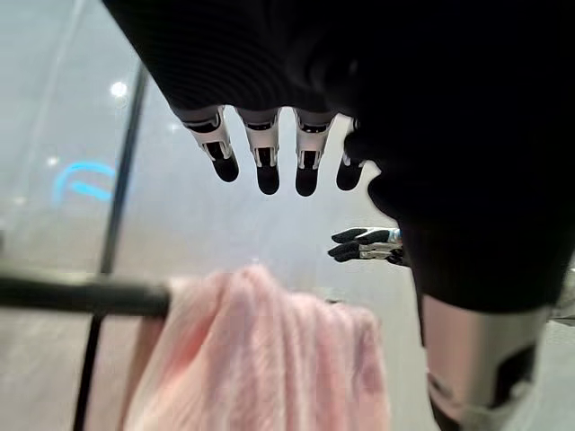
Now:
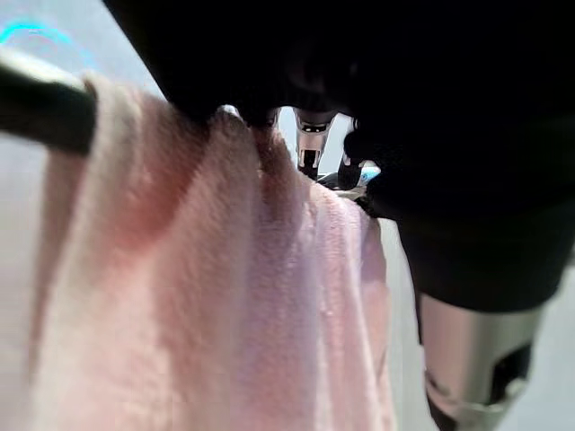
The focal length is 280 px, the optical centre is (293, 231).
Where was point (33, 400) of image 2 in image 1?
out of view
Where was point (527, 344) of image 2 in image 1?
on the gripper
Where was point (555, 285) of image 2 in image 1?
on the gripper
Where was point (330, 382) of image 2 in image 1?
out of view
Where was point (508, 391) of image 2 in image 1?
on the gripper
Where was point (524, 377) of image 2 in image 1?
on the gripper
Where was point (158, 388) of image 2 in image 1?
out of view
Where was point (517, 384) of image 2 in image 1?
on the gripper
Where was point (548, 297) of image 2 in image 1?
on the gripper
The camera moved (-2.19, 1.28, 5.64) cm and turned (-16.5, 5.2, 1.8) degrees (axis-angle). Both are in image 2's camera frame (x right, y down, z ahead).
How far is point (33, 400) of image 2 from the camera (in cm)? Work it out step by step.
Same point in image 1: out of view, so can't triangulate
Depth by eye ≈ 11.0 cm
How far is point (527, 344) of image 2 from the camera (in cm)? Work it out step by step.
Same point in image 1: it moves with the camera, so can't triangulate
Depth by eye ≈ 8.6 cm
